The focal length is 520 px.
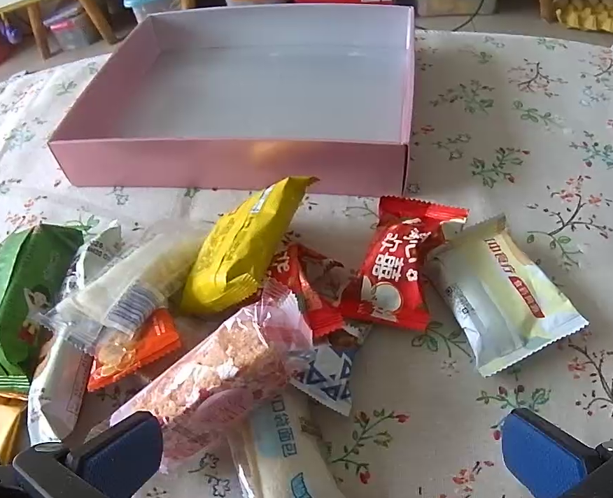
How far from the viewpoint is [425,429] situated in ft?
0.759

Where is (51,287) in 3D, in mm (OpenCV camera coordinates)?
(-147, 20, 275)

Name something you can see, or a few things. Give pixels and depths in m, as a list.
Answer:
- open pink box (249,157): 0.321 m
- floral-clothed table (578,143): 0.348 m

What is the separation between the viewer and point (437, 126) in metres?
0.371

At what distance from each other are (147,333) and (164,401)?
46 millimetres

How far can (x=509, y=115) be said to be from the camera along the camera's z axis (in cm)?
37.2

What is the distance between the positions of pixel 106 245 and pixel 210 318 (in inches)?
3.08

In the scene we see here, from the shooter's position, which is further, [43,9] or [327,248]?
[43,9]

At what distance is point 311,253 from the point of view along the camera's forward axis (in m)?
0.275

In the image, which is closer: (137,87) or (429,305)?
(429,305)

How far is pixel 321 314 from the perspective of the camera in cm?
24.6

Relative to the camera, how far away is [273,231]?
263 millimetres

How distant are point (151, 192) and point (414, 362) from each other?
215mm

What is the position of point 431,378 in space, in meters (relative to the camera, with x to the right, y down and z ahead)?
(0.062, 0.064, 0.248)

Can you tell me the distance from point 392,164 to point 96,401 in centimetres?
21.5

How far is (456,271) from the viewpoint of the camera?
0.269 metres

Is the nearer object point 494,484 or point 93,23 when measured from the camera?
point 494,484

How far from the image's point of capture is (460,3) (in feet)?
3.528
